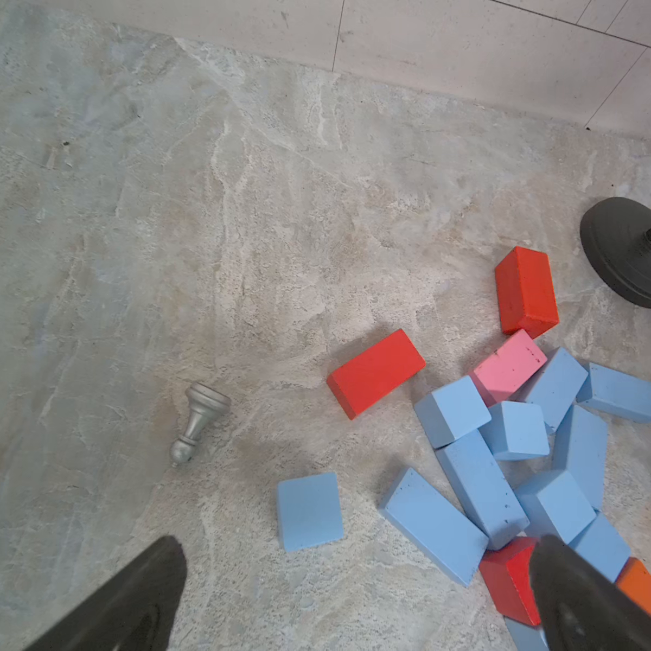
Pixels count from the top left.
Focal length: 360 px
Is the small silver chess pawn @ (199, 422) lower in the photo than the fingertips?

No

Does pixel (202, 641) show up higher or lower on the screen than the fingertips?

Lower

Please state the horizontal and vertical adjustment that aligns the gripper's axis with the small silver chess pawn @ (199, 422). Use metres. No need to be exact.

Left: 0.08 metres, down: 0.04 metres

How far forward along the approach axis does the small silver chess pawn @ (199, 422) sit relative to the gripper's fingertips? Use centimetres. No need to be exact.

9 centimetres

